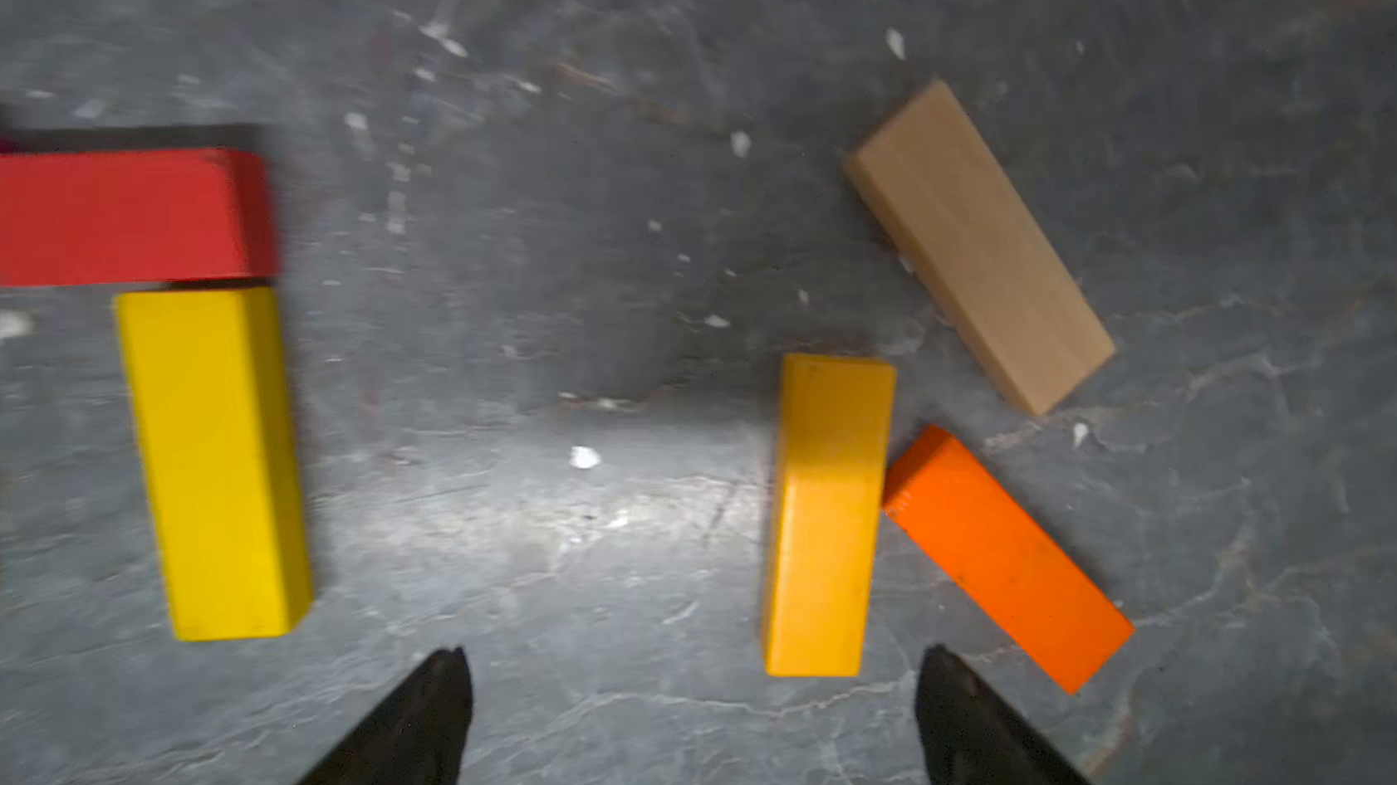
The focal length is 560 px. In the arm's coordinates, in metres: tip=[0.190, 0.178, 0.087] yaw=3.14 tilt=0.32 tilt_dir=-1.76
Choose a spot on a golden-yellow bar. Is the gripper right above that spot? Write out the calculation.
Golden-yellow bar: at (827, 514)
Going straight down, the gripper lands at: (697, 489)
Offset right in the image ~ 0.037 m
Offset up in the image ~ -0.002 m
Image right, in the arm's axes = (cos(yaw), sin(yaw)) = (cos(3.14), sin(3.14)) = (-1.000, 0.002)
Image up, in the arm's axes = (-sin(yaw), cos(yaw)) = (-0.002, -1.000)
Move = offset right * image right + offset up * image up = 0.037 * (-1.000, 0.002) + (-0.002) * (-0.002, -1.000) = (-0.037, 0.002) m
Goal = tip + move = (0.190, 0.178) + (-0.037, 0.002) = (0.153, 0.180) m
Distance to move = sqrt((-0.037)**2 + 0.002**2) = 0.037 m
Lined up (within 0.02 m)? 0.037 >= 0.02, so no
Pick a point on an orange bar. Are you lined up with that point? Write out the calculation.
Orange bar: at (1006, 558)
Going straight down, the gripper lands at: (697, 489)
Offset right in the image ~ 0.094 m
Offset up in the image ~ -0.018 m
Image right, in the arm's axes = (cos(yaw), sin(yaw)) = (cos(3.14), sin(3.14)) = (-1.000, 0.002)
Image up, in the arm's axes = (-sin(yaw), cos(yaw)) = (-0.002, -1.000)
Move = offset right * image right + offset up * image up = 0.094 * (-1.000, 0.002) + (-0.018) * (-0.002, -1.000) = (-0.094, 0.018) m
Goal = tip + move = (0.190, 0.178) + (-0.094, 0.018) = (0.096, 0.196) m
Distance to move = sqrt((-0.094)**2 + 0.018**2) = 0.096 m
Lined up (within 0.02 m)? 0.096 >= 0.02, so no
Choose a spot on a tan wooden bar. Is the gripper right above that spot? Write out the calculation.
Tan wooden bar: at (976, 246)
Going straight down, the gripper lands at: (697, 489)
Offset right in the image ~ 0.077 m
Offset up in the image ~ 0.070 m
Image right, in the arm's axes = (cos(yaw), sin(yaw)) = (cos(3.14), sin(3.14)) = (-1.000, 0.002)
Image up, in the arm's axes = (-sin(yaw), cos(yaw)) = (-0.002, -1.000)
Move = offset right * image right + offset up * image up = 0.077 * (-1.000, 0.002) + 0.070 * (-0.002, -1.000) = (-0.077, -0.070) m
Goal = tip + move = (0.190, 0.178) + (-0.077, -0.070) = (0.113, 0.108) m
Distance to move = sqrt((-0.077)**2 + (-0.070)**2) = 0.104 m
Lined up (within 0.02 m)? 0.104 >= 0.02, so no
